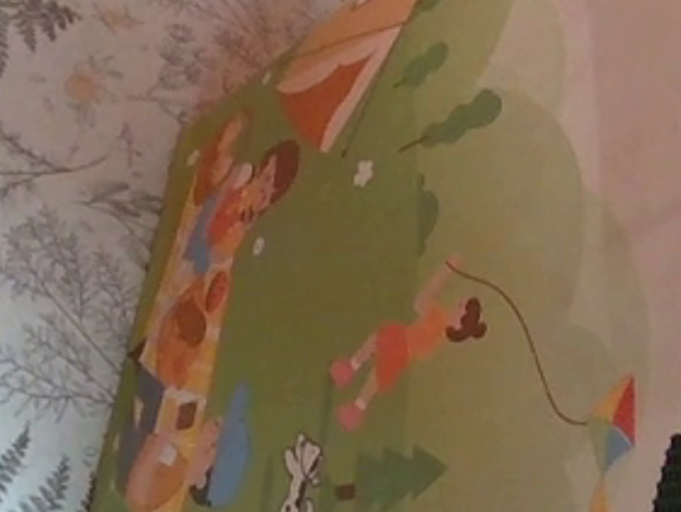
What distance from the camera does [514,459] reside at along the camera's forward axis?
20.3cm

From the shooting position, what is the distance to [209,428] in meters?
0.298

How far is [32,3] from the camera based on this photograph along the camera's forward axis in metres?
0.393

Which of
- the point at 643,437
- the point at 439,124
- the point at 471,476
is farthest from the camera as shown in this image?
the point at 439,124

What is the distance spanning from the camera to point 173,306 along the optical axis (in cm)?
35.3

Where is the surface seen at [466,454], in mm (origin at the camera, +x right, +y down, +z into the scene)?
(26, 42, 213)

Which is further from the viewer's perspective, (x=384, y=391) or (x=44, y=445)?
(x=44, y=445)

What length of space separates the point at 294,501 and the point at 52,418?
0.428ft

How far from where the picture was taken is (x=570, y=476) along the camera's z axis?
19.2cm

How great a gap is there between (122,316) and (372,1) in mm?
157

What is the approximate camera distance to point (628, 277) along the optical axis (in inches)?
7.80

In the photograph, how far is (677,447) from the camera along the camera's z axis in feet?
0.324

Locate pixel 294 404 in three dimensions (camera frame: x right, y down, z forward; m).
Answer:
(-0.013, 0.040, 0.268)

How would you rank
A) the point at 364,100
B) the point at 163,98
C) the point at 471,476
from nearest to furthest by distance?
the point at 471,476, the point at 364,100, the point at 163,98

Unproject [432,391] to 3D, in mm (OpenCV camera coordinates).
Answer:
(21, 31, 228)

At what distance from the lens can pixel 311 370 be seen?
0.879 feet

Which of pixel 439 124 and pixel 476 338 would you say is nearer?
pixel 476 338

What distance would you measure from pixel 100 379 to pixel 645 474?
23.2 cm

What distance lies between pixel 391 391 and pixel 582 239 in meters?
0.061

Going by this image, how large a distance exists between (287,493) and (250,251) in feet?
0.305

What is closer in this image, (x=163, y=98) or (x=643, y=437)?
(x=643, y=437)

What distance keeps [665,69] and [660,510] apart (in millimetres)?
131

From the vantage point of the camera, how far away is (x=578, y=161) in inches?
8.66
